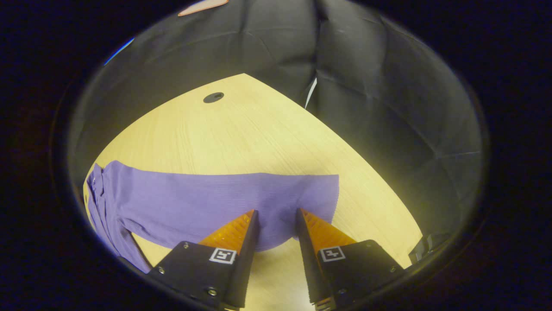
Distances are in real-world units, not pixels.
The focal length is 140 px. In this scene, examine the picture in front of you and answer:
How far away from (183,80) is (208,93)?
0.446 ft

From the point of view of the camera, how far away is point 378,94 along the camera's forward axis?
299 mm

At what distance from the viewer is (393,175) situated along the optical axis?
39.6cm

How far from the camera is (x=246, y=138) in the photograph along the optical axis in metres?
0.206

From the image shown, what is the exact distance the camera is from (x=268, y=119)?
0.224 meters

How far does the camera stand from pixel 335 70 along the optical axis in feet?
1.150

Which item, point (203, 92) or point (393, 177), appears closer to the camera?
point (203, 92)

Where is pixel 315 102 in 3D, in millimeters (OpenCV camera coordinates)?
(179, -316, 521)

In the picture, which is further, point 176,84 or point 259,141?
point 176,84

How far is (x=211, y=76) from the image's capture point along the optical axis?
1.066ft

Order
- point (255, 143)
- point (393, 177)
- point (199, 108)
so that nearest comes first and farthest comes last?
1. point (255, 143)
2. point (199, 108)
3. point (393, 177)

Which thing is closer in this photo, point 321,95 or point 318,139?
point 318,139

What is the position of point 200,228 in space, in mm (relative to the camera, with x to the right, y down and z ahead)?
(-80, 75, 130)

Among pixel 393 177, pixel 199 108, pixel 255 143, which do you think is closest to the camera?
pixel 255 143

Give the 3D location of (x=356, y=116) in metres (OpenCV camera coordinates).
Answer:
(0.304, -0.212, 0.415)

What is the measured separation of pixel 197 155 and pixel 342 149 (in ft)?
0.719

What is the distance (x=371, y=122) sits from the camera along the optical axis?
0.386 meters

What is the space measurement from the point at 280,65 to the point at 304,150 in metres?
0.422

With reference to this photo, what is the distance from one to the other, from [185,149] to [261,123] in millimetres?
134

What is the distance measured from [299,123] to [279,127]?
0.118 feet

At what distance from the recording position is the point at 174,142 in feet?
0.677

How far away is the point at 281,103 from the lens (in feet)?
0.818

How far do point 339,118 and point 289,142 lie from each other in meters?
0.400
